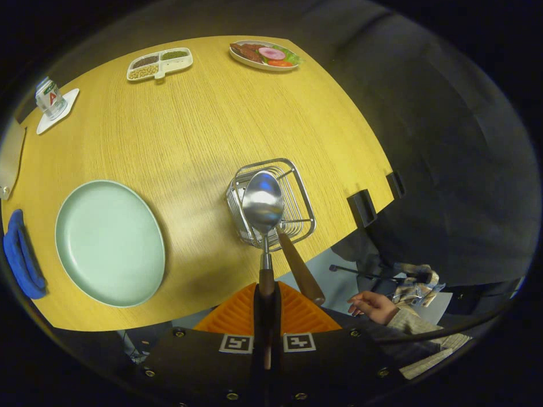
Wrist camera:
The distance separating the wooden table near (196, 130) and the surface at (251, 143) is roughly 103 mm.
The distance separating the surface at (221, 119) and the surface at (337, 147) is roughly 261 mm.
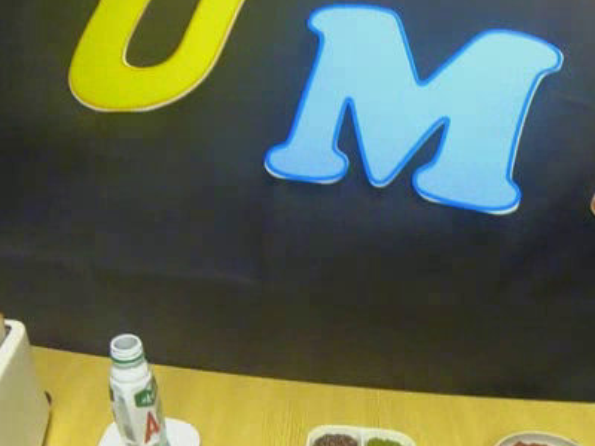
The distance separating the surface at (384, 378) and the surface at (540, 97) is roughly 573 mm.
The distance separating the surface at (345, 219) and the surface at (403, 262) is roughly 110 mm.
